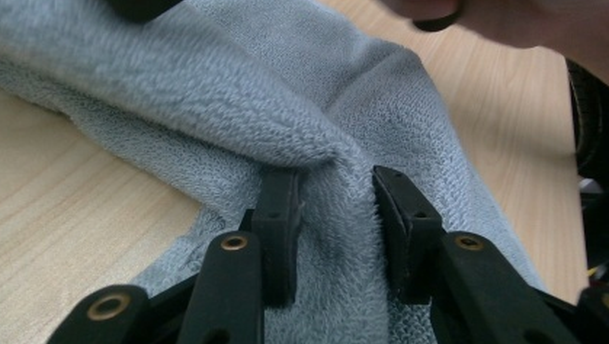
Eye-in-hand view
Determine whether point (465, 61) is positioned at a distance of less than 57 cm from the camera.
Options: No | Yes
Yes
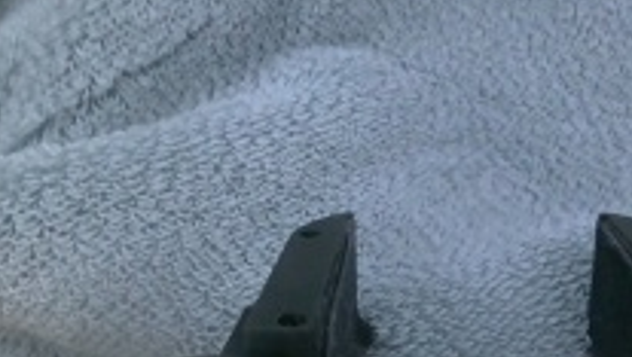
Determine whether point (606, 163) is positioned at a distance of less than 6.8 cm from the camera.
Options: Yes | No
No
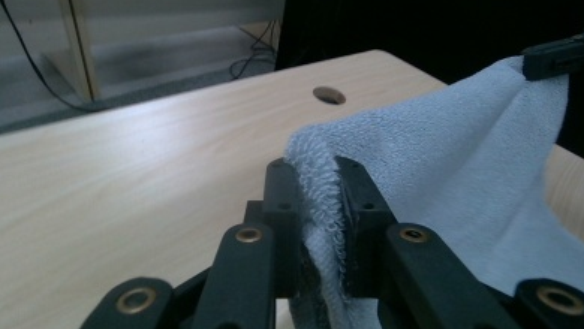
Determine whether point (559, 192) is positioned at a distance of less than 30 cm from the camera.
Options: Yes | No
No
